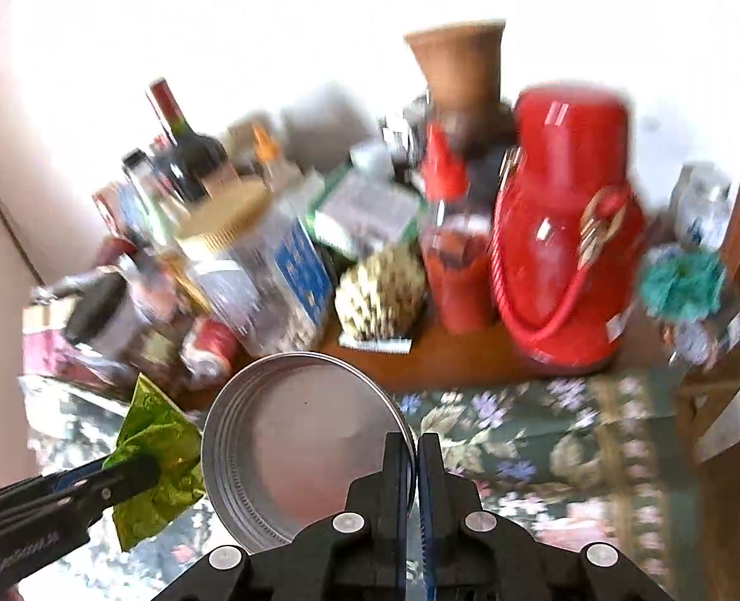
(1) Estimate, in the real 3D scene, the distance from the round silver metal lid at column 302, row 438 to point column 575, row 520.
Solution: around 19.2 cm
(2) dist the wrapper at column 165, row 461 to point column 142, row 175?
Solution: around 30.0 cm
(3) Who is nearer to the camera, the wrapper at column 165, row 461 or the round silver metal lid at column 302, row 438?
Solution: the round silver metal lid
